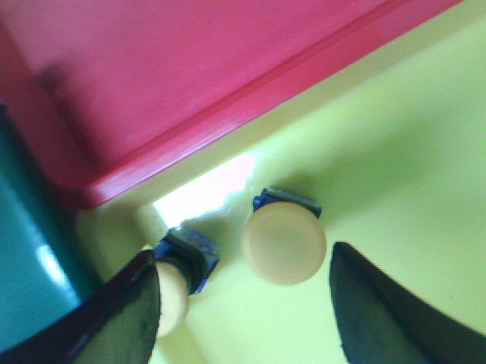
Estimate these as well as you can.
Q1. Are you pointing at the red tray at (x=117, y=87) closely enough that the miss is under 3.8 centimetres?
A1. No.

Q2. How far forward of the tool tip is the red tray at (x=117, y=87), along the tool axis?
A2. The red tray at (x=117, y=87) is 0.154 metres ahead.

